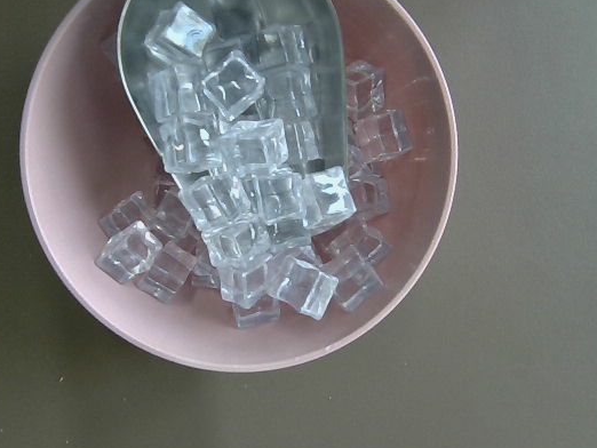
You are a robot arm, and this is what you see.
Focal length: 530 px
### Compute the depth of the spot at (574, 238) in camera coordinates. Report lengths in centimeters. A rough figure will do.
Approximately 35 cm.

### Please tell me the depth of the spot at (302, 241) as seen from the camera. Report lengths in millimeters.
Maybe 264 mm.

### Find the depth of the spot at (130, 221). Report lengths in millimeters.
The camera is 285 mm from the spot at (130, 221).

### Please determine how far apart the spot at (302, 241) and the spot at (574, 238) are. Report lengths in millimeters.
Around 194 mm.

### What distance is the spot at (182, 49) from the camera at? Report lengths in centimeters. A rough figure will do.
Roughly 24 cm from the viewpoint.

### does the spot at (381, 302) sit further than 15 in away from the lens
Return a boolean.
False

